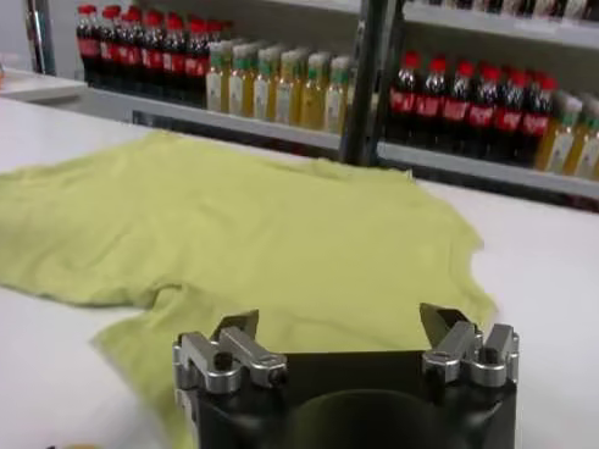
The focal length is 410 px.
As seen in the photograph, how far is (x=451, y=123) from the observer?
106.5 cm

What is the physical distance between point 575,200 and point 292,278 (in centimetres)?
118.0

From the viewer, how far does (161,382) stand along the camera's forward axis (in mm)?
249

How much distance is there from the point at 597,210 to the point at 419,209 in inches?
38.04

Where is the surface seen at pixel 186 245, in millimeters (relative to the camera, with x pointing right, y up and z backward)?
(-106, -20, -391)

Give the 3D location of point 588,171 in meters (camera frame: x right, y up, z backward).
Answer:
(0.763, 0.141, -1.003)

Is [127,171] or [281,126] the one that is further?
[281,126]

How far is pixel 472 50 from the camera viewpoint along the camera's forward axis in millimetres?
1222

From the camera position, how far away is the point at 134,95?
1.276 m

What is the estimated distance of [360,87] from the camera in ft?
3.270

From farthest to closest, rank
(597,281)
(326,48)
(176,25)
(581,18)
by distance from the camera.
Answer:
(326,48), (176,25), (581,18), (597,281)

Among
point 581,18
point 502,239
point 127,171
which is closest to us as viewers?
point 502,239

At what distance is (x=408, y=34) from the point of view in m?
1.241

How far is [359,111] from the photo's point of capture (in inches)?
40.22

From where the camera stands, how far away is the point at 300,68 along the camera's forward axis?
115.9 centimetres

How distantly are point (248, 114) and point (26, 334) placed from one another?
3.351ft

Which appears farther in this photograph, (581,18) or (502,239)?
(581,18)

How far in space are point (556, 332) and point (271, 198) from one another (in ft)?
1.103

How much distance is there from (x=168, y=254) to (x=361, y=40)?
0.788 m

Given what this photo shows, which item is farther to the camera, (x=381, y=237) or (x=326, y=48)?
(x=326, y=48)

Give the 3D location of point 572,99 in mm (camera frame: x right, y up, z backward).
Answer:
(706, 324, -988)

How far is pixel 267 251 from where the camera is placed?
15.63 inches

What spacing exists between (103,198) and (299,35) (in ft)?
3.651
